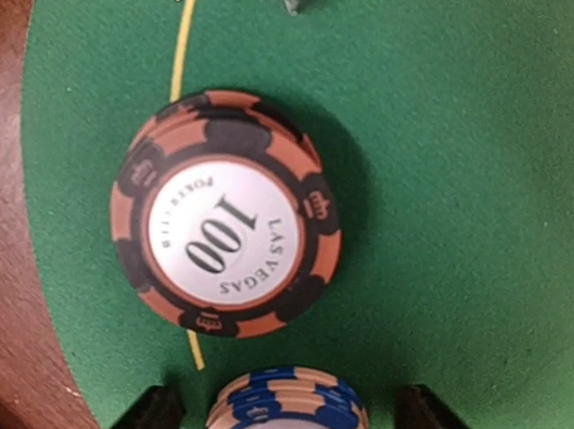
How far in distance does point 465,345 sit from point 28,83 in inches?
4.54

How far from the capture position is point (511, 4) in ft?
0.231

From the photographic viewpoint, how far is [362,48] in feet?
0.243

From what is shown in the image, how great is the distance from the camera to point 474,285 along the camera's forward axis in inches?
3.46

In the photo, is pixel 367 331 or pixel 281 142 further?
pixel 367 331

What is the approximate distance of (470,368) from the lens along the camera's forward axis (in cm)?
9.4

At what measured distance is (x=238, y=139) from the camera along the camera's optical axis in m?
0.066

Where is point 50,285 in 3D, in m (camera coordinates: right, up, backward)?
(-0.056, -0.018, -0.090)

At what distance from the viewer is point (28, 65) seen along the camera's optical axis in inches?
2.97

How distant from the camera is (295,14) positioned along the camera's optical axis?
0.072m

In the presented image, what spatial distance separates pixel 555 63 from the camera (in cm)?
7.4

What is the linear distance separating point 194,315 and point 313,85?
0.048 m

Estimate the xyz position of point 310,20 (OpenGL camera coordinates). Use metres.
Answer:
(0.005, 0.036, -0.073)

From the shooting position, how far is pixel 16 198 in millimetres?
86

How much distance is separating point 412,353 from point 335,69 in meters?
0.065

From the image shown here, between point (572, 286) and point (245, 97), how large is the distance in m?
0.089

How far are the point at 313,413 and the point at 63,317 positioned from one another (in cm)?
6.3

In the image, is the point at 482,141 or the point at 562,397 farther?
the point at 562,397

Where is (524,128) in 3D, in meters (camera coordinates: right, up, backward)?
(0.049, 0.017, -0.078)

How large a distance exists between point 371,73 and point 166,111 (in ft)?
0.127
